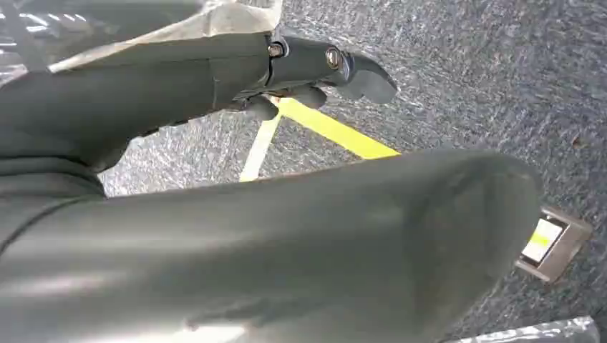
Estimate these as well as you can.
how far away is pixel <416, 19> from the camera in this shot
No need to be exact.
57 centimeters.
Tell me if pixel <333, 13> is nearer to the camera than 40 centimeters.
Nope.
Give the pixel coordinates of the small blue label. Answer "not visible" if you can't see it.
not visible
What's the distance from my viewpoint to the grey carpet floor @ <466, 71>? No need to be exact. Answer "not visible" if you can't see it.
55 centimeters.
